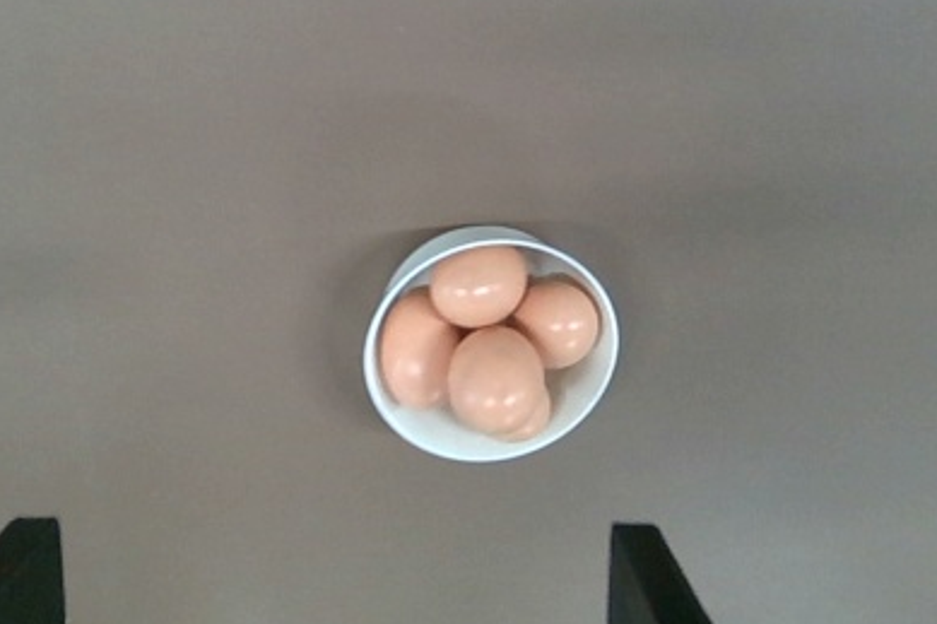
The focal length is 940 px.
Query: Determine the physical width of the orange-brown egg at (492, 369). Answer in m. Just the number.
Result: 0.041
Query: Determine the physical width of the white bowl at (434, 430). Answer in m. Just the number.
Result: 0.114
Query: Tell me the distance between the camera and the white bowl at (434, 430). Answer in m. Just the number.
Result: 0.451
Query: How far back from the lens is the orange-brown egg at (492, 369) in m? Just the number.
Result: 0.404
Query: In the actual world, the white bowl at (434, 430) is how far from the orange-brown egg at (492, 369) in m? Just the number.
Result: 0.064
